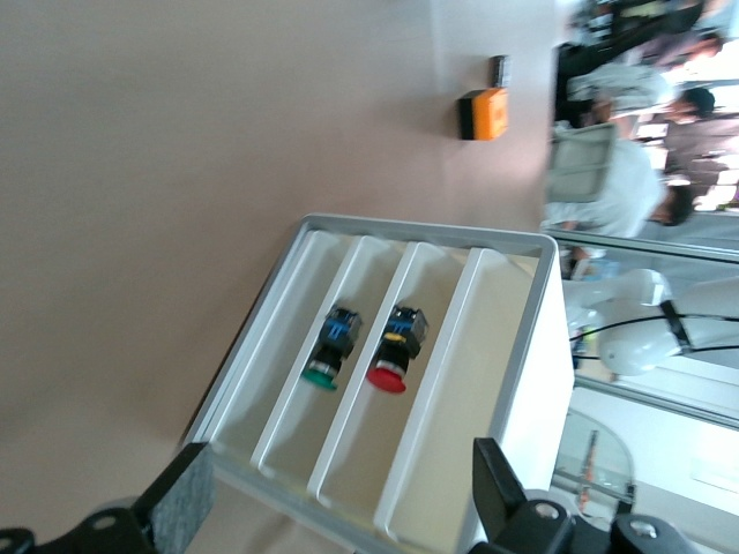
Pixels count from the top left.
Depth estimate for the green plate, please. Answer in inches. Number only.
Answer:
not in frame
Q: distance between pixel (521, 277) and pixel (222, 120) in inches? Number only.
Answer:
12.4
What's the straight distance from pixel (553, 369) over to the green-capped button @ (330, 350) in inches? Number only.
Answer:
8.9
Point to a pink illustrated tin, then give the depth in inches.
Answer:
not in this picture
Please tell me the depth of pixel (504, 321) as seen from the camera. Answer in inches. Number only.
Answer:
15.4
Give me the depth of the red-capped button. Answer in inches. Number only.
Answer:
16.3
